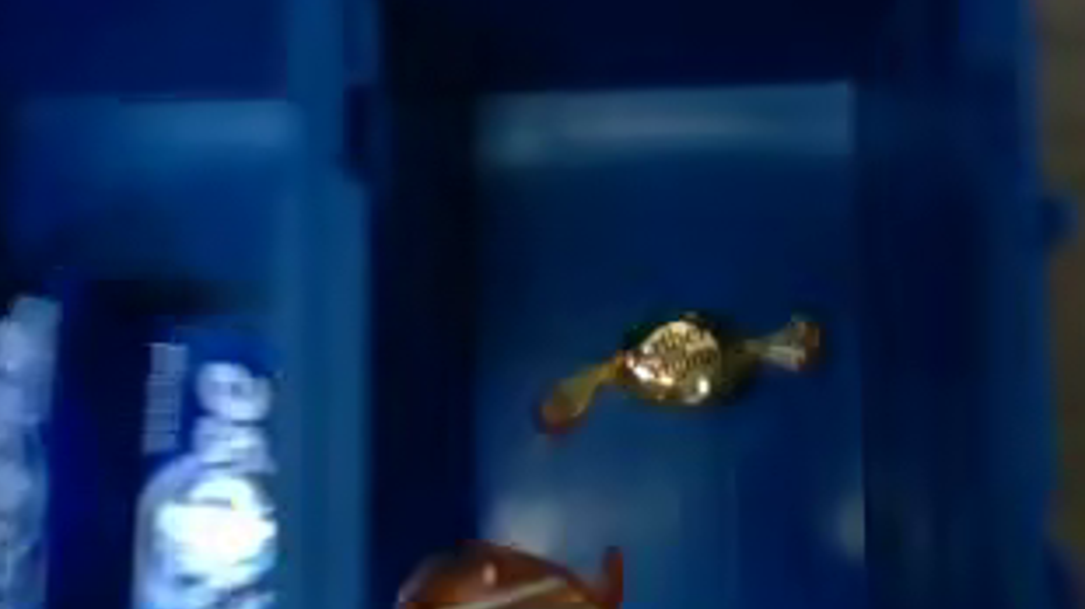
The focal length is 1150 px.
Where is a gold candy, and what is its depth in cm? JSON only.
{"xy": [680, 365], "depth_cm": 27.3}
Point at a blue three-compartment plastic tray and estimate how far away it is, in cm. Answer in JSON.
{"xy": [509, 113], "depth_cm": 28.5}
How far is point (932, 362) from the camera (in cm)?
22.8
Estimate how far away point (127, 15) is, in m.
0.254
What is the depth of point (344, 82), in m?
0.223
